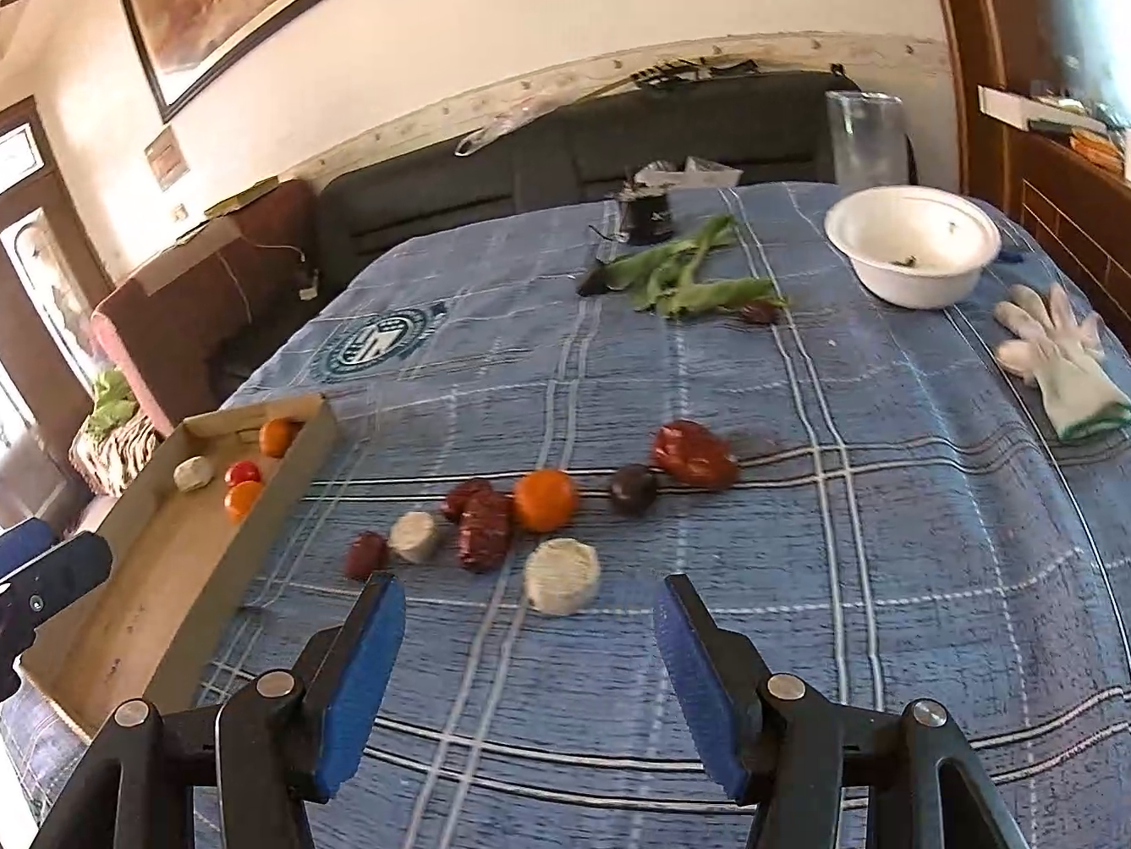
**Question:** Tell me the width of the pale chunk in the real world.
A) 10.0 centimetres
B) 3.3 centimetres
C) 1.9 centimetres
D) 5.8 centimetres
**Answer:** B) 3.3 centimetres

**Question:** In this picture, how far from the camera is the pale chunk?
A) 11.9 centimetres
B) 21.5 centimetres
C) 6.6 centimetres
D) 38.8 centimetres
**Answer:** B) 21.5 centimetres

